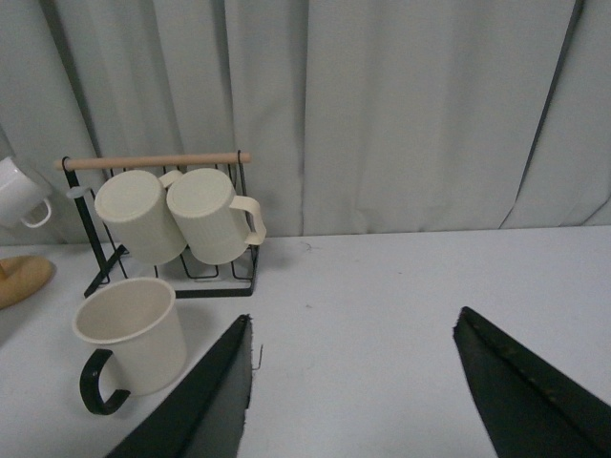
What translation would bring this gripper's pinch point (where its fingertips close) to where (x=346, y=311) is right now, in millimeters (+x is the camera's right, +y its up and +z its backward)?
(43, -77, -385)

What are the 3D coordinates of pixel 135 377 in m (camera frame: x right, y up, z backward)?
(-0.162, -0.136, -0.357)

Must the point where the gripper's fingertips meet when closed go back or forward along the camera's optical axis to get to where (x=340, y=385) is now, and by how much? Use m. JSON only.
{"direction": "forward", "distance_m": 0.290}

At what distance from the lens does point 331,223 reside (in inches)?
24.70

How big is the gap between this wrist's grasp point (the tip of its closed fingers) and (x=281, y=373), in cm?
33.0

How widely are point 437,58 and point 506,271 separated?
31.3cm

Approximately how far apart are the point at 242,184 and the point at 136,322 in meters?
0.207

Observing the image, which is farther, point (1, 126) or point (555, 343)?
point (1, 126)

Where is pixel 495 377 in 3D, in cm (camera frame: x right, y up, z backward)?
(4.0, -3.1, -8.1)

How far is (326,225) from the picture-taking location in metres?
0.628

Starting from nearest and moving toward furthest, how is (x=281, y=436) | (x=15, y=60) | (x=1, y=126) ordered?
(x=281, y=436) → (x=15, y=60) → (x=1, y=126)

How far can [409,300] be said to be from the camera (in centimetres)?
50.3

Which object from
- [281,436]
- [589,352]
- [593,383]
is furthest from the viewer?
[589,352]

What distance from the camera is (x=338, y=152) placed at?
539 millimetres

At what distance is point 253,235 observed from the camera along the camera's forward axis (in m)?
0.480

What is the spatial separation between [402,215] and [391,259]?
3.33 inches

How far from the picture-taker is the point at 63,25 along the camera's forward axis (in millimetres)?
460

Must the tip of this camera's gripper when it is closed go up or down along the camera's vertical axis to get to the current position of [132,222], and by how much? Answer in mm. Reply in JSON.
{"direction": "up", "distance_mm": 34}

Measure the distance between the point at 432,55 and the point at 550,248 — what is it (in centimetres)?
35.9

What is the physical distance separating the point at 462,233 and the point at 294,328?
1.170ft

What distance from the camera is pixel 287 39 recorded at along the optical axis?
46.4 centimetres

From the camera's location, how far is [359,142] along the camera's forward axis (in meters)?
0.533

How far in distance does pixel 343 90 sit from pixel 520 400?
18.35 inches

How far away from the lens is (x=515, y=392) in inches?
2.94

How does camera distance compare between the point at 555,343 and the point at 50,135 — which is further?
the point at 50,135

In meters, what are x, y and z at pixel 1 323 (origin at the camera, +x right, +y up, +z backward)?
(-0.388, -0.115, -0.479)
